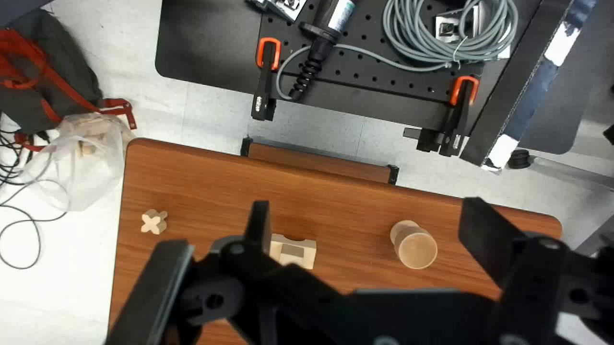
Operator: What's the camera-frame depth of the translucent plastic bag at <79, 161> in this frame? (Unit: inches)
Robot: approx. 42.7 inches
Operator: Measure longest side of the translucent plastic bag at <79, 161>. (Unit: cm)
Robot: approx. 35.9 centimetres
